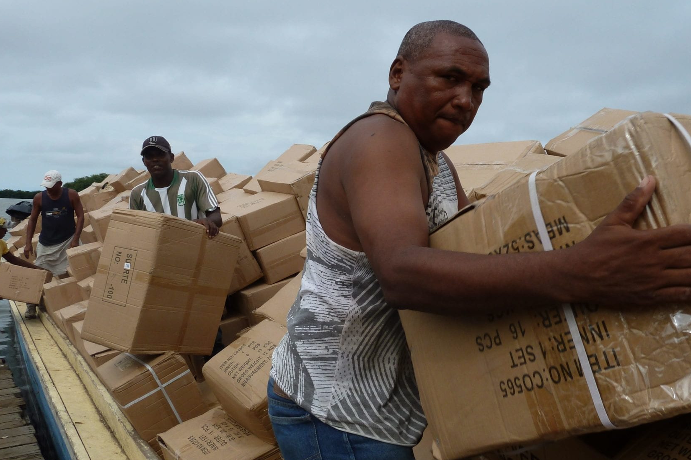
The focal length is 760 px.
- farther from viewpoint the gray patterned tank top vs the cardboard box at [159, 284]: The cardboard box.
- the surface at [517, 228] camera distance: 4.3 feet.
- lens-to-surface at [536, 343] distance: 4.2 feet.
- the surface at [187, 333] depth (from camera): 12.1 feet.
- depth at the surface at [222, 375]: 9.5 feet.
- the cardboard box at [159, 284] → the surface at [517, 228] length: 8.1 feet.
